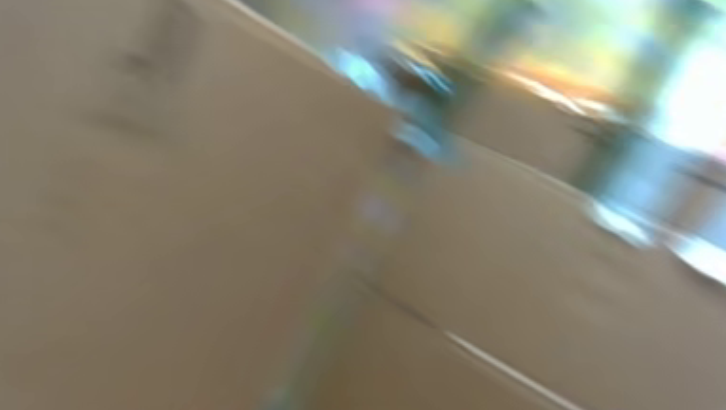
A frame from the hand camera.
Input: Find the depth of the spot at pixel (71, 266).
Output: 539 mm.
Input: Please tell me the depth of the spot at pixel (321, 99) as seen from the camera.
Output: 793 mm.
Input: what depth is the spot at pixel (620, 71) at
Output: 1020 mm.
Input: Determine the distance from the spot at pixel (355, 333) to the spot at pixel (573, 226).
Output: 418 mm.
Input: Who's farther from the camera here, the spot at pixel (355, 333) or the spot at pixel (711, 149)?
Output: The spot at pixel (355, 333).
